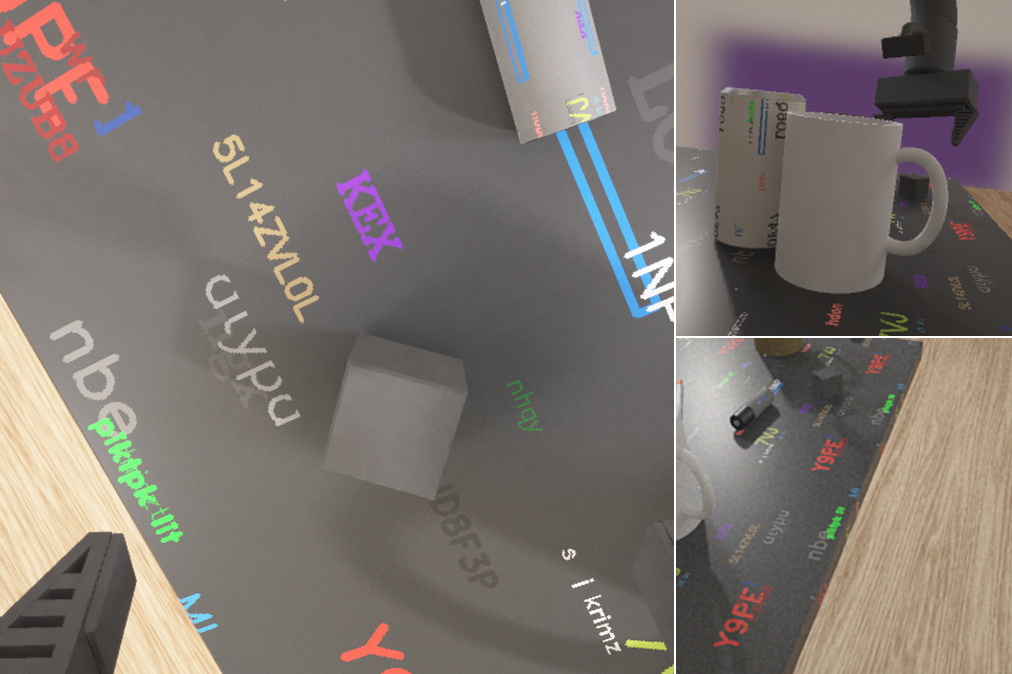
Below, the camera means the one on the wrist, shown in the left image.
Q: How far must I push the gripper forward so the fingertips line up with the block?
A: About 4.2 centimetres.
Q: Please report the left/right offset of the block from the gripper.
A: Right 0.6 centimetres.
